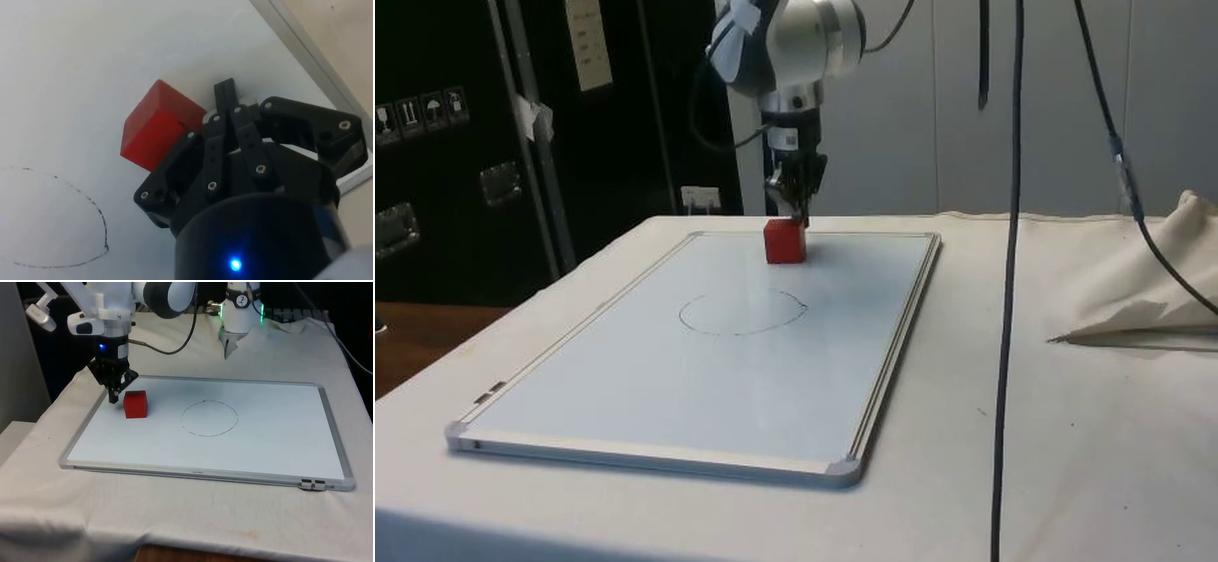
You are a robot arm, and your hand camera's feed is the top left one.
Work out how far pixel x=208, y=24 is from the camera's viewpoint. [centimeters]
25.4 centimeters.
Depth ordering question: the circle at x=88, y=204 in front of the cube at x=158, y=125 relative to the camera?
No.
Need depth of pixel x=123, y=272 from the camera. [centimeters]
41.4 centimeters.
